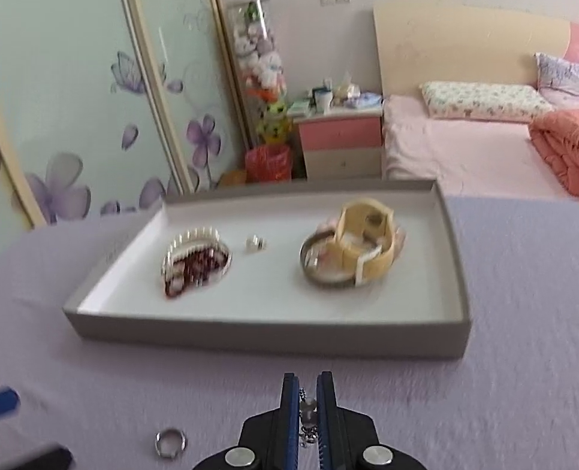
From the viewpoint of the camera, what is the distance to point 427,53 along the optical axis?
181.7 centimetres

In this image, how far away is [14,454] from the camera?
0.19 m

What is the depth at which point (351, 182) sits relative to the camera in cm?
39.0

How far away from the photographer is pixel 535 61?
162.9 cm

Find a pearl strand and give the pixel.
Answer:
(188, 246)

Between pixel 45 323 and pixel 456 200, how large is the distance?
1.556 ft

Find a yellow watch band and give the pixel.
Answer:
(365, 243)

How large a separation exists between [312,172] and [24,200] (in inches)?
60.79

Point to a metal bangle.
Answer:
(326,276)

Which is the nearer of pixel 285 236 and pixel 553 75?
pixel 285 236

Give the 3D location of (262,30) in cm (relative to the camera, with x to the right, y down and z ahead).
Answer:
(-15.8, -114.9, 183.9)

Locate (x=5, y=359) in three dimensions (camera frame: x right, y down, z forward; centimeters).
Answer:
(-31.0, 11.8, 29.5)

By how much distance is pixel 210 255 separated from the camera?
35.1 cm

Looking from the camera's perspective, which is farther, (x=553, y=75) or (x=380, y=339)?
(x=553, y=75)

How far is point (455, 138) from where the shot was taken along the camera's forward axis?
137.8cm

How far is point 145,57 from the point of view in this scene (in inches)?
53.25

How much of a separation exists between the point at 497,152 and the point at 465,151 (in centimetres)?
13.2

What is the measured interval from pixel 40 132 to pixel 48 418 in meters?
0.99

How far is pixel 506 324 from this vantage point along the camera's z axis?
0.748 feet

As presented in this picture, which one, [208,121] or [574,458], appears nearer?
[574,458]
